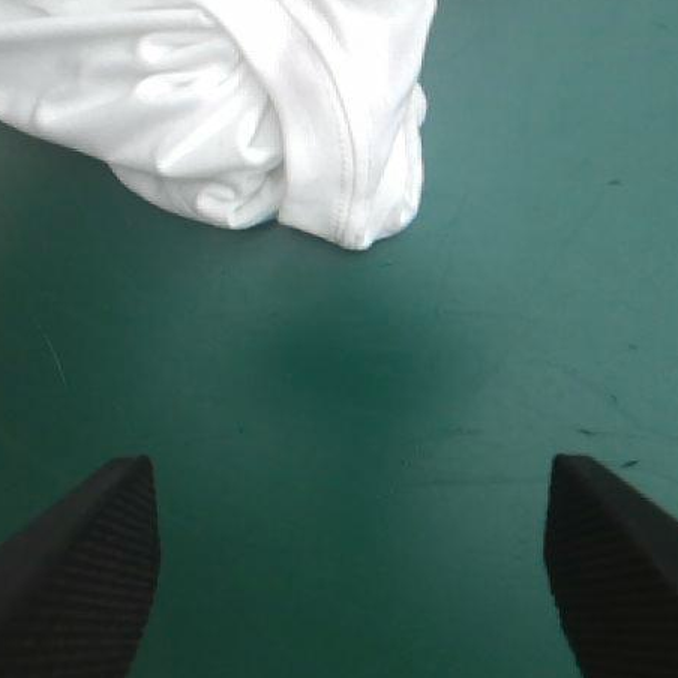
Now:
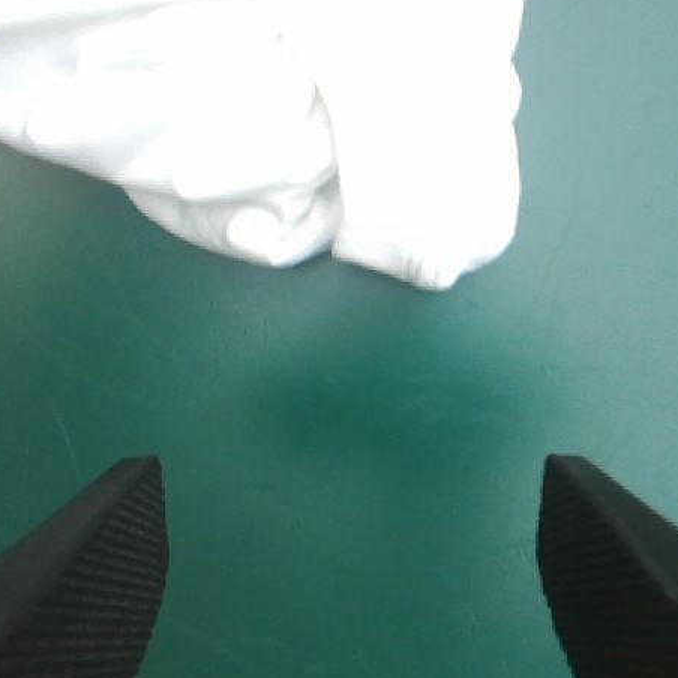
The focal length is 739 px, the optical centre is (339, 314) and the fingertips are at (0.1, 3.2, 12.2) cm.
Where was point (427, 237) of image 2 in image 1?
[350, 209]
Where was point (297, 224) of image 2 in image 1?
[251, 198]
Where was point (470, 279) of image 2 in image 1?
[384, 243]
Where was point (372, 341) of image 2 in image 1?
[307, 289]
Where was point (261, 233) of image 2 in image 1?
[222, 203]
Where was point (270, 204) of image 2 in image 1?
[230, 182]
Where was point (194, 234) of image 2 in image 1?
[167, 203]
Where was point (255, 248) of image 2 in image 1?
[218, 214]
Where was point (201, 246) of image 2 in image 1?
[173, 212]
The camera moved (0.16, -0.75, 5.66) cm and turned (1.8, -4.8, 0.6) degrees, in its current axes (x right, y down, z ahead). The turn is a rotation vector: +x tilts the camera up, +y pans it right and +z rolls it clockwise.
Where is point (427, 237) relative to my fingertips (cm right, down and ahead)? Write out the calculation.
In image 1: (350, 209)
Lens distortion: small
Without the rotation = (350, 209) rotated by (-1.8, 4.8, -0.6) degrees = (411, 232)
Parallax in x = 411 - 427 = -16 px
Pixels from centre = 411 - 339 = 72 px
Depth = (focal length × move right - pixels from centre × move ahead) / parallax = (739 × 0.16 - 72 × 5.66) / (-16) = (118.24 - 407.52) / (-16) = -289.28 / (-16) = 18.1 cm
Right of the camera = (x - centre x) × depth / focal length = (427 - 339) × 18.1 / 739 = 2.2 cm
Down from the camera = (y - centre y) × depth / focal length = (237 - 314) × 18.1 / 739 = -1.9 cm
From the fingertips = (right, down, depth) - fingertips = (2.2, -1.9, 18.1) - (0.1, 3.2, 12.2) = (2.1, -5.1, 5.9) cm
Between the fingers? no
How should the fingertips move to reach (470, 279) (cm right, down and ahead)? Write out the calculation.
In image 1: (384, 243)
Lens distortion: small
Without the rotation = (384, 243) rotated by (-1.8, 4.8, -0.6) degrees = (446, 265)
Parallax in x = 446 - 470 = -24 px
Pixels from centre = 446 - 339 = 107 px
Depth = (focal length × move right - pixels from centre × move ahead) / parallax = (739 × 0.16 - 107 × 5.66) / (-24) = (118.24 - 605.62) / (-24) = -487.38 / (-24) = 20.3 cm
Right of the camera = (x - centre x) × depth / focal length = (470 - 339) × 20.3 / 739 = 3.6 cm
Down from the camera = (y - centre y) × depth / focal length = (279 - 314) × 20.3 / 739 = -1.0 cm
From the fingertips = (right, down, depth) - fingertips = (3.6, -1.0, 20.3) - (0.1, 3.2, 12.2) = (3.5, -4.2, 8.1) cm
Between the fingers? no
